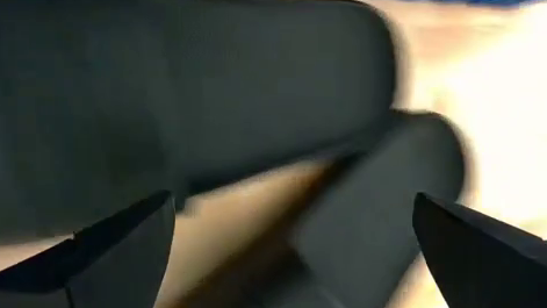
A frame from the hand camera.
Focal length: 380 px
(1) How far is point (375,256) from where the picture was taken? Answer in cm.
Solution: 18.5
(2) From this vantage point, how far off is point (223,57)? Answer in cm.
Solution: 15.7
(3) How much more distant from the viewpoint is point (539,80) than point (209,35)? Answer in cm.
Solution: 10.2
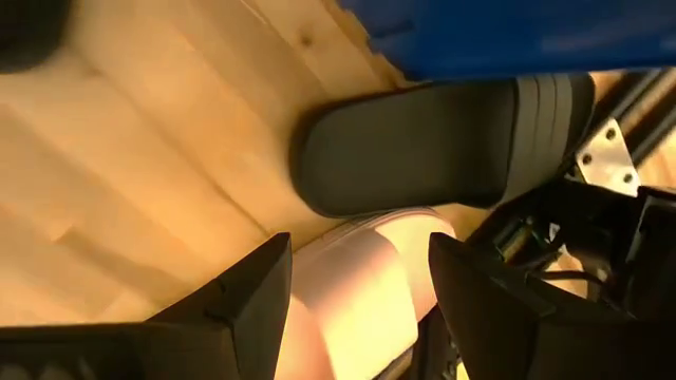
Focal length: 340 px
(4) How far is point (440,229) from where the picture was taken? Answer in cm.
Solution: 25.8
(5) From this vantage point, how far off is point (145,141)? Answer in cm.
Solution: 19.2
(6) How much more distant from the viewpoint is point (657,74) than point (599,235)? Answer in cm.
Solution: 7.8
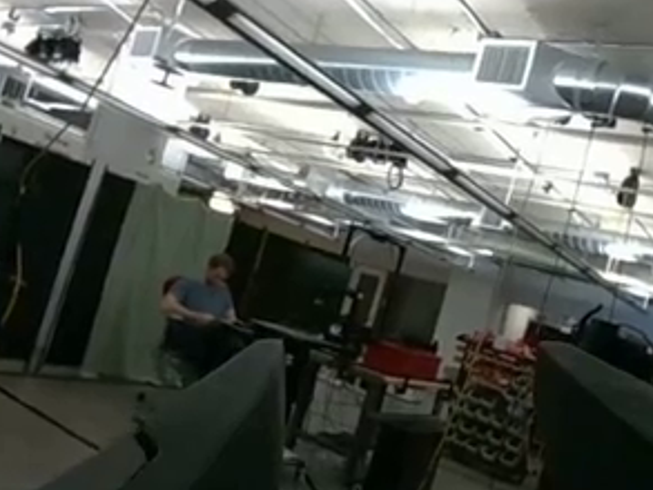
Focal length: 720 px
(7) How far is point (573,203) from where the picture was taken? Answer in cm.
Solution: 551.4
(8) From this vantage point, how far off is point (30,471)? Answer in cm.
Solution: 373.5
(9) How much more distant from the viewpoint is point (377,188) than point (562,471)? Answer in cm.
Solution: 583.0
